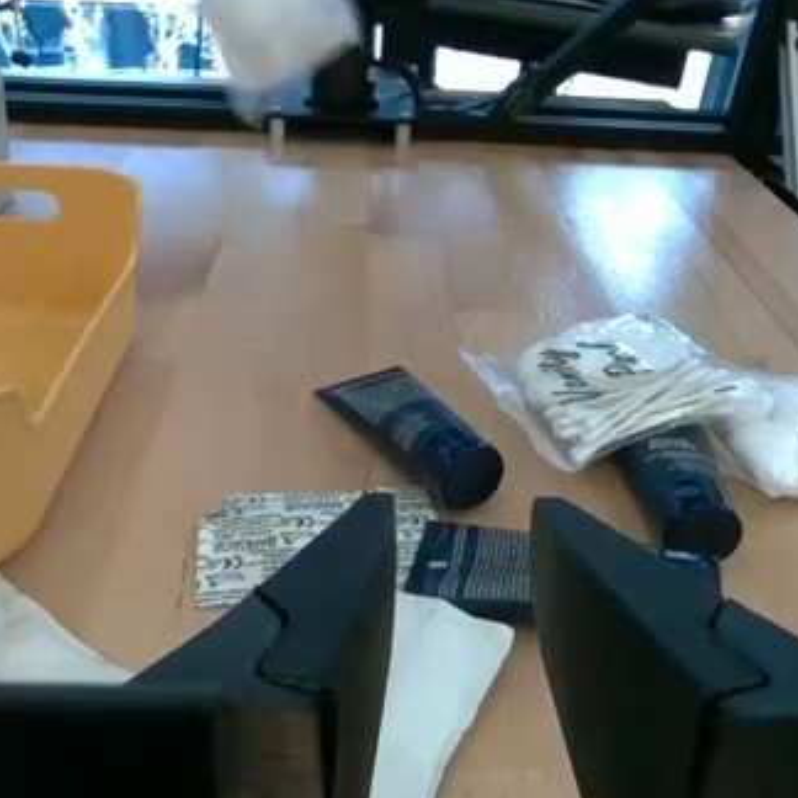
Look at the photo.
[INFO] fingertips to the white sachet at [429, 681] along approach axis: 10.3 cm.
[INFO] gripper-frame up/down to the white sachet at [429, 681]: Down by 11.2 cm.
